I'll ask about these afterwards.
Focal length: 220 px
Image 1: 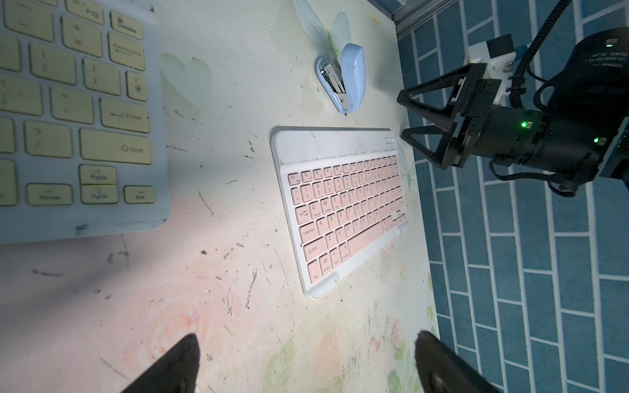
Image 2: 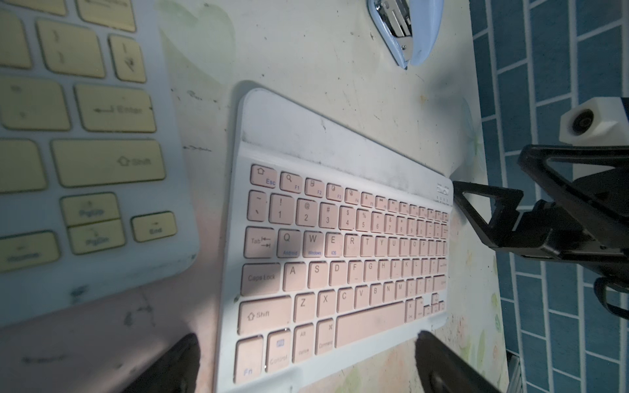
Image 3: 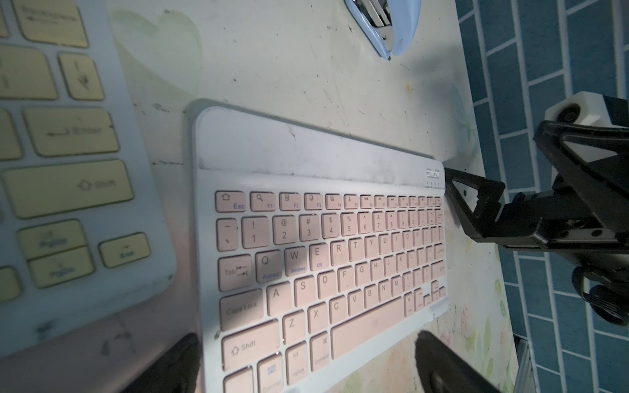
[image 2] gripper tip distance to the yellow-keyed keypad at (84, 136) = 4.3 inches.
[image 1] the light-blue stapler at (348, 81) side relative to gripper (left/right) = Right.
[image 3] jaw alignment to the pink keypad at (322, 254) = Right by 0.3 inches, then up by 0.2 inches.
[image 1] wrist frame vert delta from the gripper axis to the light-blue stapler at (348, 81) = Up by 3.8 inches.
